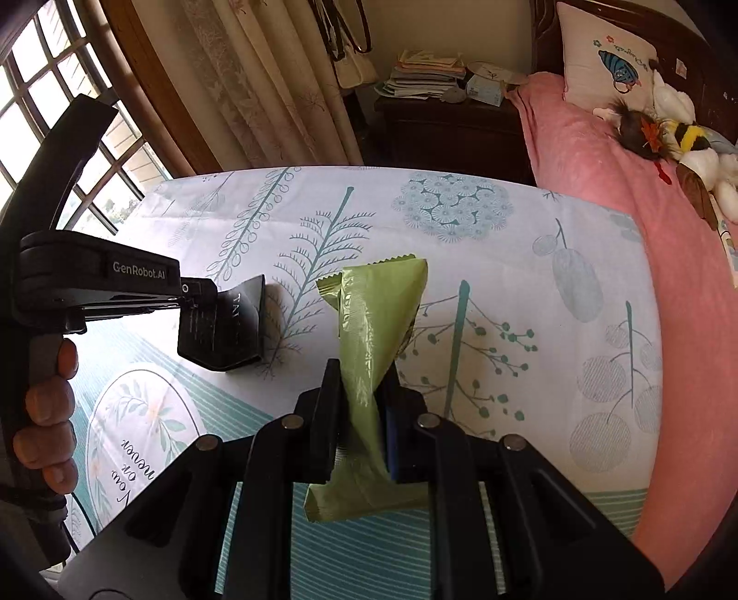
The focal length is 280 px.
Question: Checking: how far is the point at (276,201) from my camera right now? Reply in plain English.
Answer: It's roughly 23.9 cm from the lens.

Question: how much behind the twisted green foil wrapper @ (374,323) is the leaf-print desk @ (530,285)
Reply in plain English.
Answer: The leaf-print desk @ (530,285) is 4.2 cm farther back.

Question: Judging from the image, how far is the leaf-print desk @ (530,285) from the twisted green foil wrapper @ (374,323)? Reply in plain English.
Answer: 10.3 cm

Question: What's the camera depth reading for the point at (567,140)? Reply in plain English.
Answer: It's roughly 43.0 cm from the lens.

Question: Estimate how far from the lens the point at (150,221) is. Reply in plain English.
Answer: Maybe 30.7 cm.

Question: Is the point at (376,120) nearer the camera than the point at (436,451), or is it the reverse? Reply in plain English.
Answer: The point at (436,451), by the look of it.

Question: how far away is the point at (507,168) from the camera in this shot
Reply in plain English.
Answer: 70.9 cm or so.

